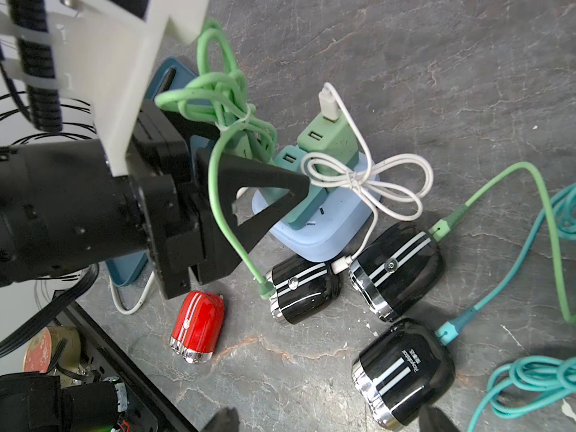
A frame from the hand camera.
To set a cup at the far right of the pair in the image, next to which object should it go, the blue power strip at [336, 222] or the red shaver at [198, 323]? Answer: the blue power strip
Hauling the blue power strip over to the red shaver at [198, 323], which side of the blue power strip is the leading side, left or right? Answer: left
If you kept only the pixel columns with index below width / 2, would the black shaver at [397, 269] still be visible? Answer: no
